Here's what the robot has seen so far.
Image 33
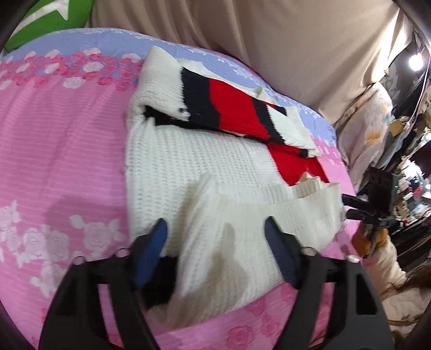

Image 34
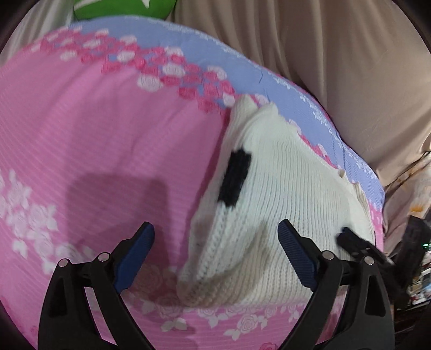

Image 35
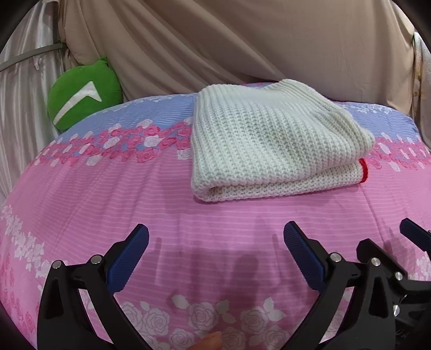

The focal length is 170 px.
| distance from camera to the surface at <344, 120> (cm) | 13.7 |
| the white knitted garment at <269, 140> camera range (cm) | 15.4 |
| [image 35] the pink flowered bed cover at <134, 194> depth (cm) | 17.5 |
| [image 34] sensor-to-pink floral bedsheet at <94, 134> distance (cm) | 11.8 |
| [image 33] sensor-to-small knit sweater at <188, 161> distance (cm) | 17.3 |
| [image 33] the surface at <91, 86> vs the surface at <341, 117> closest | surface at <91, 86> |
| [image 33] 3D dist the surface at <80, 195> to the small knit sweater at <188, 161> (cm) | 11.4 |
